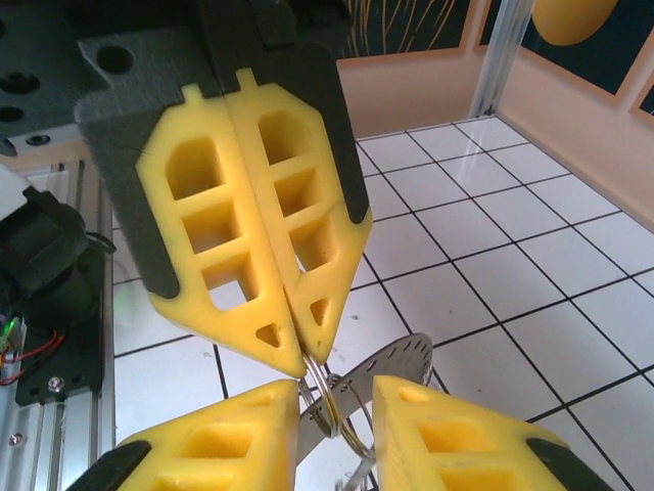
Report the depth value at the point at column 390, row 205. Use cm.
58.6
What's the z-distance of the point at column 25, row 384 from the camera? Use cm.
37.3
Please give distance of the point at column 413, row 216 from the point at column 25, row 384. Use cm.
48.2
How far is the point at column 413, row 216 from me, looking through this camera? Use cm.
57.1
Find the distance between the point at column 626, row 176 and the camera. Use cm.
62.2
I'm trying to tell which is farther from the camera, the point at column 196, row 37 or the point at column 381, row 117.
point at column 381, row 117
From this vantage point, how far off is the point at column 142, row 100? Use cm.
7.3
